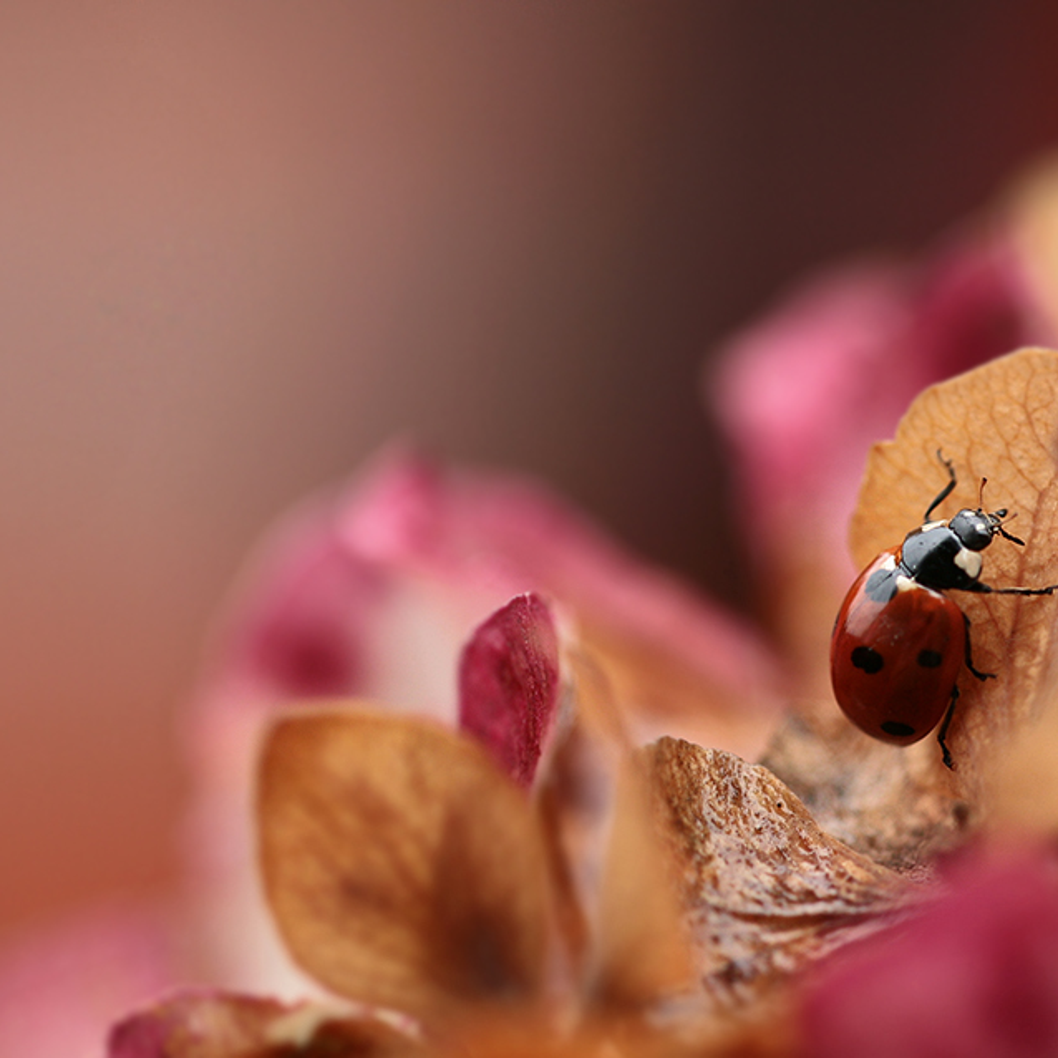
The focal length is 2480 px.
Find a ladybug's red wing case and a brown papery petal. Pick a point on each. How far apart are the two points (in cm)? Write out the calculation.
Ladybug's red wing case: at (897, 659), depth ≈ 6.3 cm
Brown papery petal: at (1009, 632), depth ≈ 6.2 cm
Gap across the image ≈ 0.3 cm
Depth gap = 6.3 − 6.2 = 0.1 cm
Straight-line distance = √(gap across the image² + depth gap²) = √(0.3² + 0.1²) = 0.3 cm
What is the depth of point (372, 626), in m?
0.091
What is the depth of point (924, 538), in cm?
6.4
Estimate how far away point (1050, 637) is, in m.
0.061
